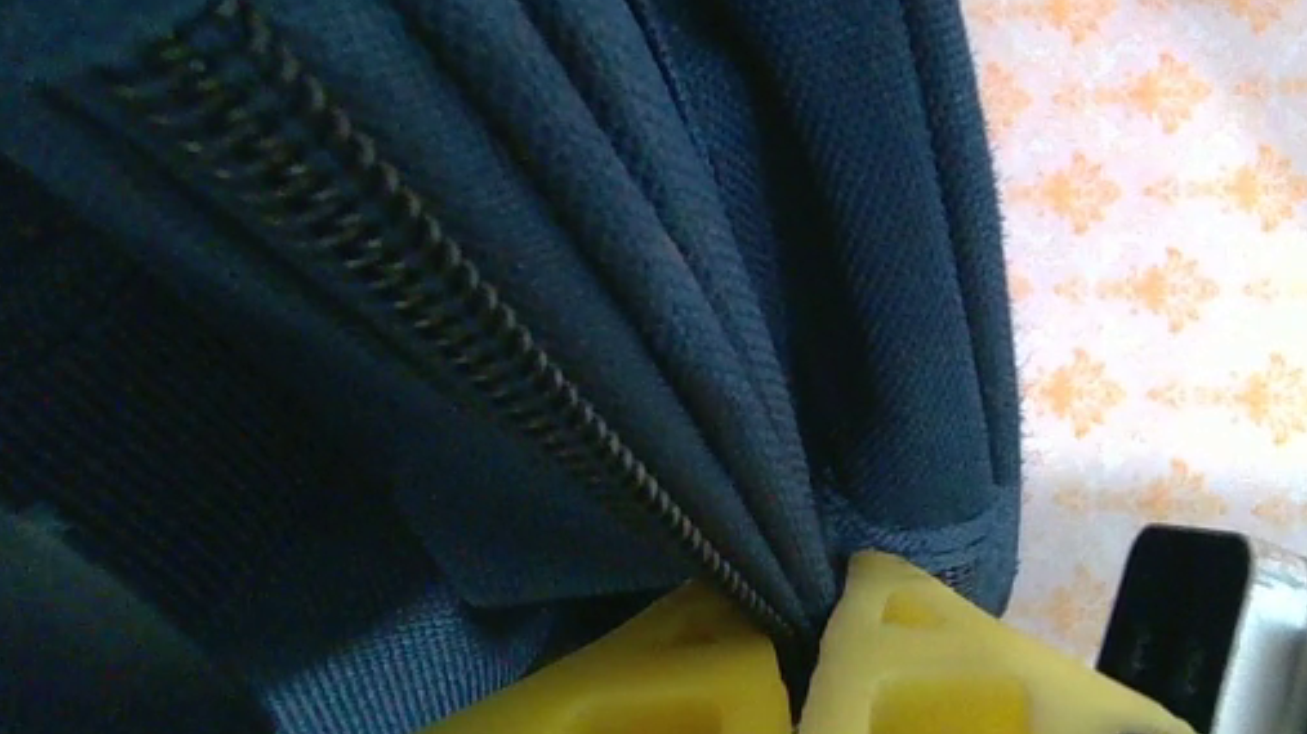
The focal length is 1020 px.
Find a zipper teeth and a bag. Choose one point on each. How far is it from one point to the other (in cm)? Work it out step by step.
Zipper teeth: pixel (225, 119), depth ≈ 5.0 cm
Bag: pixel (498, 222), depth ≈ 5.9 cm
Offset in the image plane ≈ 1.2 cm
Depth offset = 5.9 − 5.0 = 0.9 cm
Distance = √(offset in the image plane² + depth offset²) = √(1.2² + 0.9²) = 1.5 cm
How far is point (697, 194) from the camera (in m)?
0.07
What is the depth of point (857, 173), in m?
0.08
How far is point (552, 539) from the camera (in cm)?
8.5
